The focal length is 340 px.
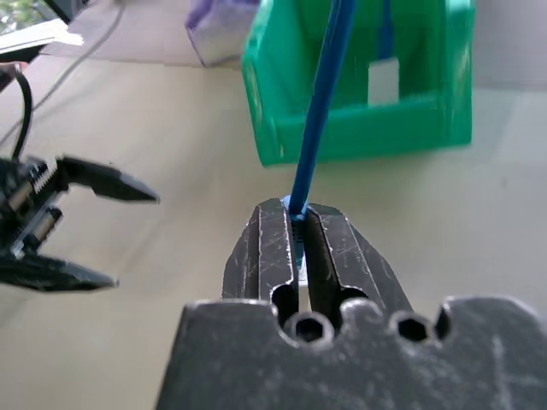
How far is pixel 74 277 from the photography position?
7.53 inches

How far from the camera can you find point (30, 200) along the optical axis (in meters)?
0.205

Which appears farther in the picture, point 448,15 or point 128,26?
point 128,26

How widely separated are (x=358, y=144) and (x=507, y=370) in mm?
167

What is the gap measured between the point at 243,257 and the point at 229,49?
321 mm

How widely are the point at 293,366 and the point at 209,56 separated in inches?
14.17

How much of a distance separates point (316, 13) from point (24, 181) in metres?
0.244

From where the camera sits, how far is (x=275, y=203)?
9.0 centimetres

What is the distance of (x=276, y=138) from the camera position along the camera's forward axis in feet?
0.695

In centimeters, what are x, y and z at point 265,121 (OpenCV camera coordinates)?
(-0.2, -5.0, 20.7)

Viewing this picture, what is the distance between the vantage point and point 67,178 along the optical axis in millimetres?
229

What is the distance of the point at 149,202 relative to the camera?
0.243 meters

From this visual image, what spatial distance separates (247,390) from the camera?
0.039 metres

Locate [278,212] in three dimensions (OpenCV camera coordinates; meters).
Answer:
(0.002, 0.002, 0.085)

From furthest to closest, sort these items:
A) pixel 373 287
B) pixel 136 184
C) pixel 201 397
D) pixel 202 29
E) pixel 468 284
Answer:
pixel 202 29 > pixel 136 184 > pixel 468 284 > pixel 373 287 > pixel 201 397

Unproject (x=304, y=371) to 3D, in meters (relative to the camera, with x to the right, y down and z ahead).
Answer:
(0.004, 0.020, 0.041)

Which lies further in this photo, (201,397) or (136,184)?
(136,184)

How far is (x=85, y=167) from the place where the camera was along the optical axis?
0.739 ft

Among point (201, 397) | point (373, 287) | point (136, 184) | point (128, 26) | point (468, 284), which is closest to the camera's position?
point (201, 397)

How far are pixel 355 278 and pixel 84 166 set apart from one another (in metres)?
0.216

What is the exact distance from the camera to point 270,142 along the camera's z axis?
0.696ft

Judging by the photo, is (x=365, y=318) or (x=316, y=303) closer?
(x=365, y=318)
